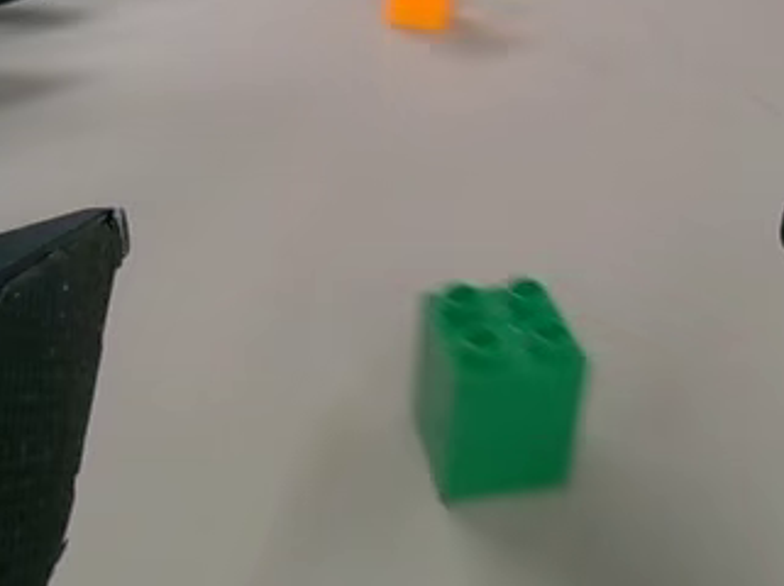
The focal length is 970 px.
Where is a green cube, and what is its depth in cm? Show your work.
Location: (501, 384)
Endpoints: (501, 284), (501, 494)
Span in pixels = 494 - 284 = 210 px
Physical span ≈ 4.9 cm
Depth = focal length * physical span / span in pixels = 970 * 4.9 / 210 = 22.6 cm
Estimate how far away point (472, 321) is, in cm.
22.4
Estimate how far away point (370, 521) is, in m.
0.215
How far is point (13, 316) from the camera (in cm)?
7.5
